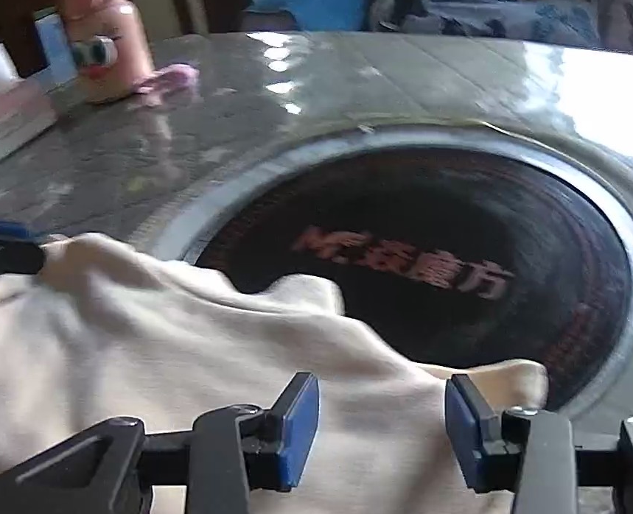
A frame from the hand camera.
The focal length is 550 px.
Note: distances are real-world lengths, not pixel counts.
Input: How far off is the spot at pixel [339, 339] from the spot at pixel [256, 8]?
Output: 1446 mm
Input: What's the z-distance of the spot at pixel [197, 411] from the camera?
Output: 184 mm
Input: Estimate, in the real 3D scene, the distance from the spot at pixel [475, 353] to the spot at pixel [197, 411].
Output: 108 mm
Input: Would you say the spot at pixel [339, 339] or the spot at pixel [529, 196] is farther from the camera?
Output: The spot at pixel [529, 196]
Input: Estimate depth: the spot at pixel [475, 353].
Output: 207 mm
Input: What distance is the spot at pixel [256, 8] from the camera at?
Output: 1432 mm
